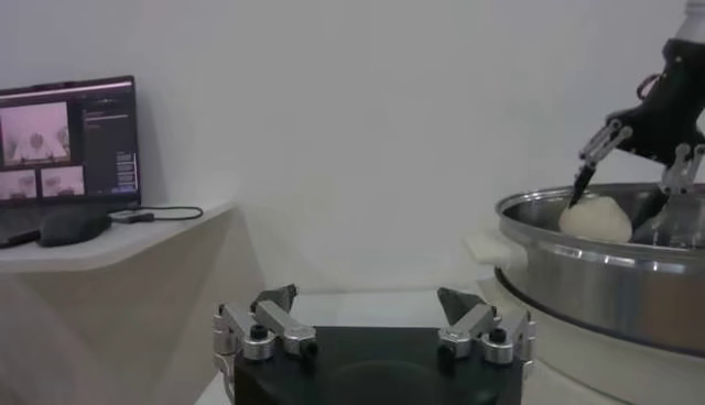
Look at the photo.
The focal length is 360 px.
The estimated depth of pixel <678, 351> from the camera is 24.5 cm.
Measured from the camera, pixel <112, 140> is 72.2 cm away.
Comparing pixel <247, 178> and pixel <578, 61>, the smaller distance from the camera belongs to pixel <578, 61>.
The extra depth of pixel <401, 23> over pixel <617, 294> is 38.4 cm.
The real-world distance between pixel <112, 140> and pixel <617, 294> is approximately 84.2 cm.
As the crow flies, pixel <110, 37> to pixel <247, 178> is 40.2 cm.
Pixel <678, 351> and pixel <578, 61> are 53.1 cm apart.
